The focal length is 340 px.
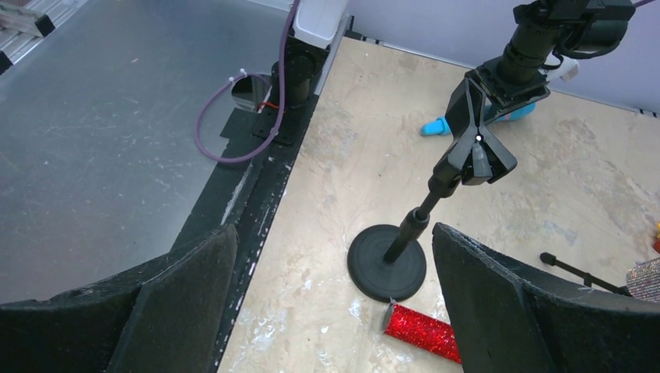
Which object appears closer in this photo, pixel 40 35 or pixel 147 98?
pixel 147 98

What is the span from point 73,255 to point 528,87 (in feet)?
2.222

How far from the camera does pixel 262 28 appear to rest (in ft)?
2.275

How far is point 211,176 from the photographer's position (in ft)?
1.642

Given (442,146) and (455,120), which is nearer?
(455,120)

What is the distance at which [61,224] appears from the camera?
0.437 meters

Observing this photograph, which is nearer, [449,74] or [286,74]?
[286,74]

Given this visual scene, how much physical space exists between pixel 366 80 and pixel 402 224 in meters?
0.382

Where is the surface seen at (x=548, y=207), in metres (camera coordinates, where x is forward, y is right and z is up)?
(0.556, 0.352, -0.027)

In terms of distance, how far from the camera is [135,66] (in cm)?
59.6

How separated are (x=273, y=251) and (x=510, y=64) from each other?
43.3 centimetres

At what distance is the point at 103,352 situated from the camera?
6.6cm

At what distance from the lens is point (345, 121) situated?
59.9 centimetres

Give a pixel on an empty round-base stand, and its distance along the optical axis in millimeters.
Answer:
(386, 265), 458 millimeters

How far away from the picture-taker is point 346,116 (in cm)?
60.5

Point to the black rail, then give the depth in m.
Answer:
(265, 179), 0.515 m

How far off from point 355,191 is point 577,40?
360 mm

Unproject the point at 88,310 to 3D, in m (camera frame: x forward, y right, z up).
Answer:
(0.062, -0.046, -0.022)

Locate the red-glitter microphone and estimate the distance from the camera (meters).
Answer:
(424, 330), 0.400 meters

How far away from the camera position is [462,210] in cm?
53.2

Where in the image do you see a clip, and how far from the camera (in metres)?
[477, 148], 0.235 metres
